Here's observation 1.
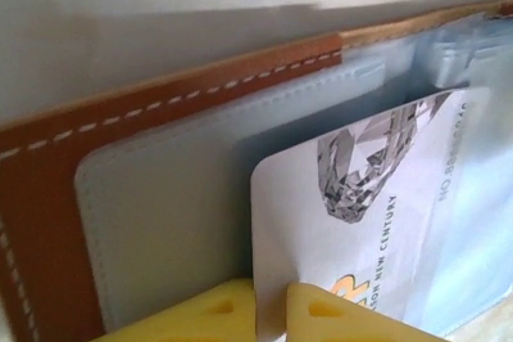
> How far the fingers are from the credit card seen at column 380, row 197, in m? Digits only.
0.029
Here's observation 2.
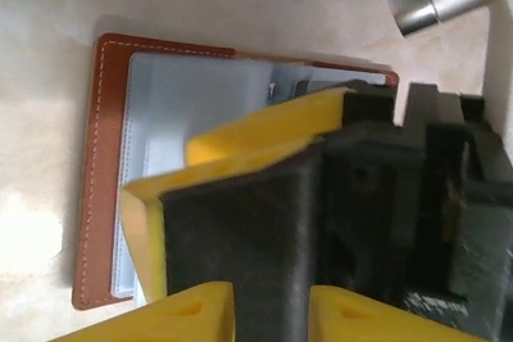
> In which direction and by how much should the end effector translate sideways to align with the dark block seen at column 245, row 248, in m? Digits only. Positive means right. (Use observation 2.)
-0.006
